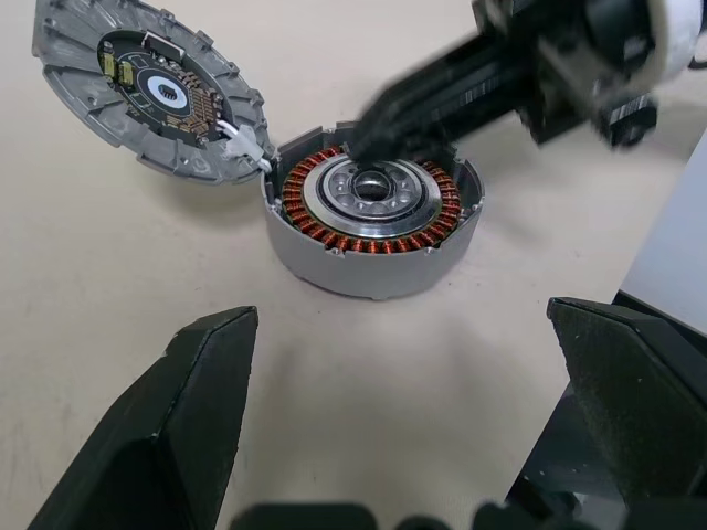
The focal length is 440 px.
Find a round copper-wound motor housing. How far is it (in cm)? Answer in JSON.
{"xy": [377, 232], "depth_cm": 16.6}
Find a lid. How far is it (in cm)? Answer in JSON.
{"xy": [148, 82], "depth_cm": 16.3}
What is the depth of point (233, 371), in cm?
8.8
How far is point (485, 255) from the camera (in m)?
0.19
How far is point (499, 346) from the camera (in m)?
0.16
